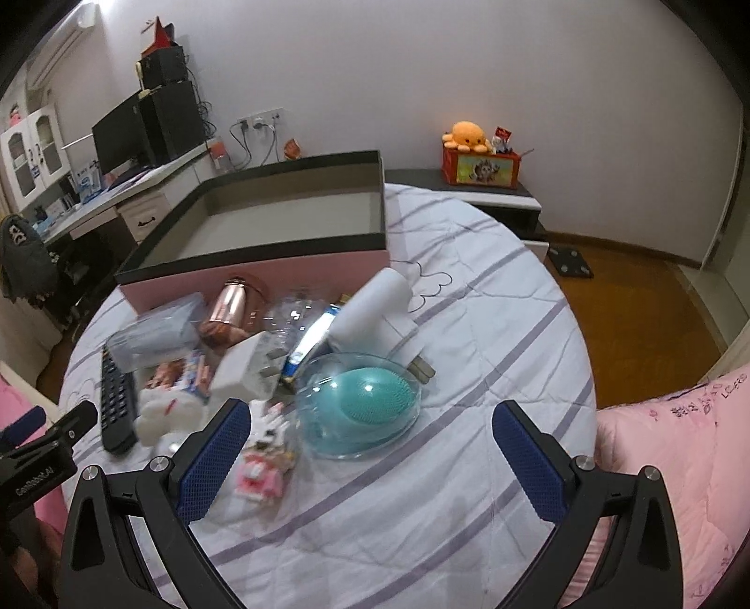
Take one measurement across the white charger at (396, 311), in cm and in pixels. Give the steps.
Real size ≈ 4.8 cm
Edges: (379, 356), (408, 283)
Apparent size = √((408 - 379)² + (356 - 283)²) = 79 px
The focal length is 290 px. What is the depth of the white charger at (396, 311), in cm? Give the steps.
Distance from the camera = focal length × real size / apparent size = 290 × 4.8 / 79 = 17.6 cm
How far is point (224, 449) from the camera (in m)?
0.083
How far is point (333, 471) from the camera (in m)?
0.145
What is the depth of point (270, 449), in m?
0.124
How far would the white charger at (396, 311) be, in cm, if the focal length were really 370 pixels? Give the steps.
Distance from the camera = focal length × real size / apparent size = 370 × 4.8 / 79 = 22.5 cm
